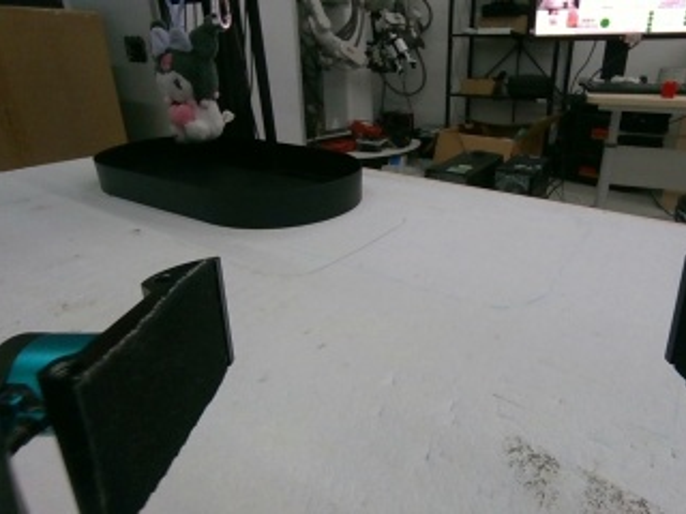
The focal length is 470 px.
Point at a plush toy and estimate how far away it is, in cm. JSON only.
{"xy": [185, 50], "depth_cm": 47.0}
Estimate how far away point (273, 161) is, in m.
0.513
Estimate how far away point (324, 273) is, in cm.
29.2
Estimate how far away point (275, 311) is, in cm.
25.2
